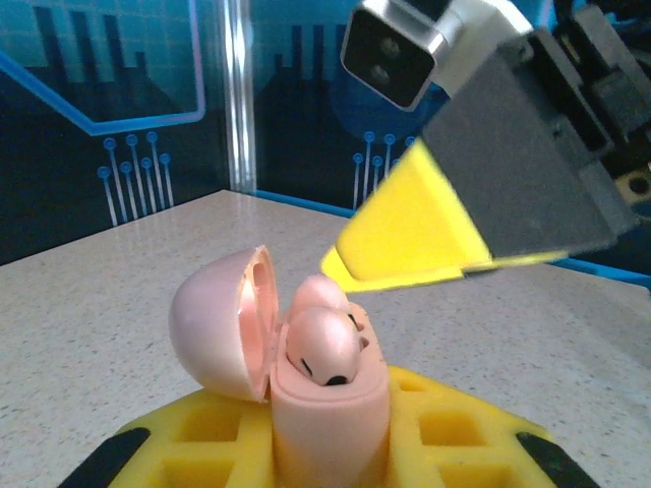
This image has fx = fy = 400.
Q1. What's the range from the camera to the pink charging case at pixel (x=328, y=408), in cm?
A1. 5.8

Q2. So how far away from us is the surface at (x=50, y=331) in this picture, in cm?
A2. 37.6

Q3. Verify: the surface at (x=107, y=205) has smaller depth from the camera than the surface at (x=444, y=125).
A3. No

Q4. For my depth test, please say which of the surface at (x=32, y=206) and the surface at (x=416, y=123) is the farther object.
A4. surface at (x=416, y=123)

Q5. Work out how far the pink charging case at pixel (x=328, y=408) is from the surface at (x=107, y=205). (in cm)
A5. 64.0

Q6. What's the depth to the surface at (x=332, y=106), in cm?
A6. 68.6

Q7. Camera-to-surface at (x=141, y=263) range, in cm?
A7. 50.6

